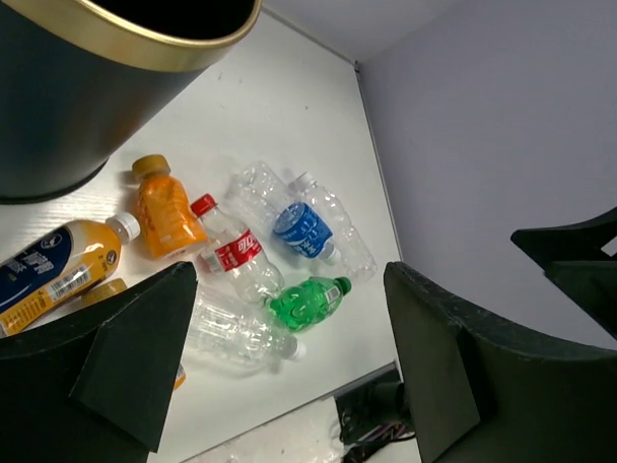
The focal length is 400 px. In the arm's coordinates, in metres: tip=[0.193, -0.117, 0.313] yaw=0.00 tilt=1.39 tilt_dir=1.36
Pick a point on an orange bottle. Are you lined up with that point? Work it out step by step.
Orange bottle: pixel (172, 229)
Where the gripper would land if it went straight down: (35, 341)
Offset right in the picture ≈ 0.088 m
Offset up in the picture ≈ 0.118 m
Picture right, in the arm's axes = (cos(yaw), sin(yaw)) = (cos(0.00), sin(0.00)) = (1.000, 0.000)
Picture up, in the arm's axes = (-sin(yaw), cos(yaw)) = (0.000, 1.000)
Move = offset right × picture right + offset up × picture up = 0.088 × (1.000, 0.000) + 0.118 × (0.000, 1.000) = (0.088, 0.118) m
Target = tip + move = (0.193, -0.117) + (0.088, 0.118) = (0.281, 0.001) m
Length of the move = √(0.088² + 0.118²) = 0.147 m
Lined up (within 0.02 m)? 0.147 ≥ 0.02, so no
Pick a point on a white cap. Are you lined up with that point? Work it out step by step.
White cap: pixel (124, 223)
Where the gripper would land if it went straight down: (35, 341)
Offset right in the picture ≈ 0.040 m
Offset up in the picture ≈ 0.112 m
Picture right, in the arm's axes = (cos(yaw), sin(yaw)) = (cos(0.00), sin(0.00)) = (1.000, 0.000)
Picture up, in the arm's axes = (-sin(yaw), cos(yaw)) = (0.000, 1.000)
Move = offset right × picture right + offset up × picture up = 0.040 × (1.000, 0.000) + 0.112 × (0.000, 1.000) = (0.040, 0.112) m
Target = tip + move = (0.193, -0.117) + (0.040, 0.112) = (0.233, -0.005) m
Length of the move = √(0.040² + 0.112²) = 0.119 m
Lined up (within 0.02 m)? 0.119 ≥ 0.02, so no
